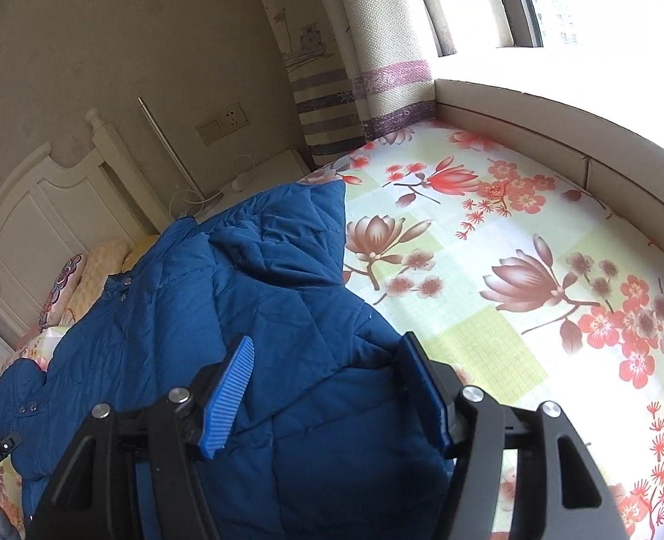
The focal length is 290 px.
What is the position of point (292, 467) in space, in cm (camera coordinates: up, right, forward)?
(-8.6, -1.7, 10.3)

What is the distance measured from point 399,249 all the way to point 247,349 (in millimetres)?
133

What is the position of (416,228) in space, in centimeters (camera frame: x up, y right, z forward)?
(3.2, 6.6, 21.6)

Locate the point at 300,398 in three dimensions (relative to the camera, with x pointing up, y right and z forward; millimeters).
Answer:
(-60, -15, 124)

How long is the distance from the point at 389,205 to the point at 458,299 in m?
0.119

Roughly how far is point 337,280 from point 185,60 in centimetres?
98.6

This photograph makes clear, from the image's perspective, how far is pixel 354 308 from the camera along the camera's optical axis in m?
0.141

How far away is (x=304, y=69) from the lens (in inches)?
22.48

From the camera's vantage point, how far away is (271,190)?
11.58 inches

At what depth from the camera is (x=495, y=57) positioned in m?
0.362

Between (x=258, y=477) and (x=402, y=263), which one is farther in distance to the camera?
(x=402, y=263)

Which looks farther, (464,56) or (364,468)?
(464,56)

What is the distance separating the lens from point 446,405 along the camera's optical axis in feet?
0.238

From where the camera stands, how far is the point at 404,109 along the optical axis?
31.3 cm

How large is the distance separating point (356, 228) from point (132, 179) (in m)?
0.966

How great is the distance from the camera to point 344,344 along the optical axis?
0.130 meters

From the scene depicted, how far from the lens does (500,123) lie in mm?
239

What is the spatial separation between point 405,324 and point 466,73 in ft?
1.108

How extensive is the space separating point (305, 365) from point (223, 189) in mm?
916

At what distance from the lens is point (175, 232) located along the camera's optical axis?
1.090 feet

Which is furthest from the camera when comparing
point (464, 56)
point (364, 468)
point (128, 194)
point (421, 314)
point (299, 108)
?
point (128, 194)

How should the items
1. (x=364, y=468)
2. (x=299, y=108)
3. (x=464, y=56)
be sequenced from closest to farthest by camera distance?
(x=364, y=468) → (x=464, y=56) → (x=299, y=108)

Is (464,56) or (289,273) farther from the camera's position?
(464,56)
